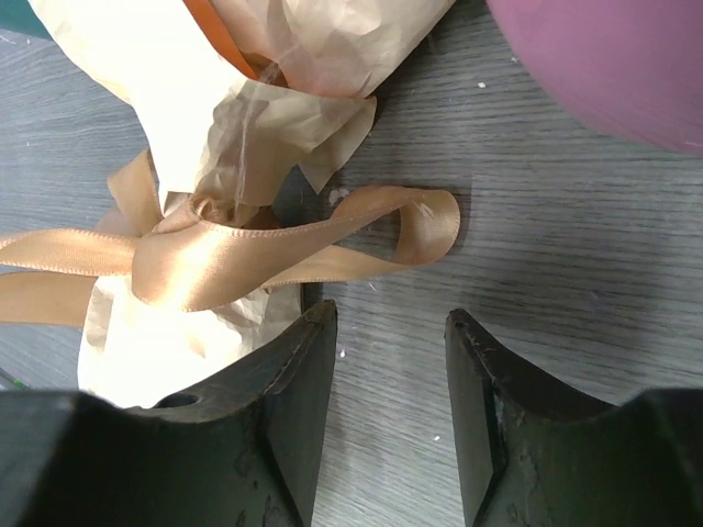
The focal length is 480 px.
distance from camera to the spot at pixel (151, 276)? 11.8 centimeters from the camera.
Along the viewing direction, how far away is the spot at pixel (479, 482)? About 8.4 centimeters.
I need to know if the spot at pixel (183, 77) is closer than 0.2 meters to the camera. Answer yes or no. Yes
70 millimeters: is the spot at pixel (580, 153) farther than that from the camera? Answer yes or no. Yes
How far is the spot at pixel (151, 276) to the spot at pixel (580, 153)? About 11.5 centimeters apart.
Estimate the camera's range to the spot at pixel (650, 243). Maybe 11.4 centimeters.
